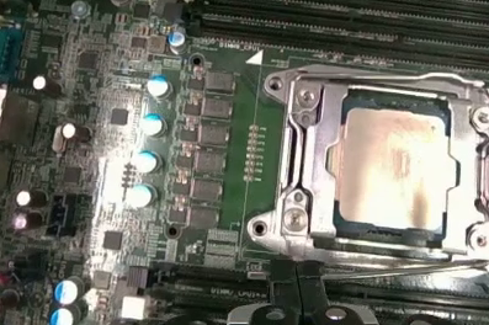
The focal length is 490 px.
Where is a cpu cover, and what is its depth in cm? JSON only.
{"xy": [323, 126], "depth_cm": 18.6}
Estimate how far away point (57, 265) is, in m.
0.18
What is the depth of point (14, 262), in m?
0.16
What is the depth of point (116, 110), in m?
0.19
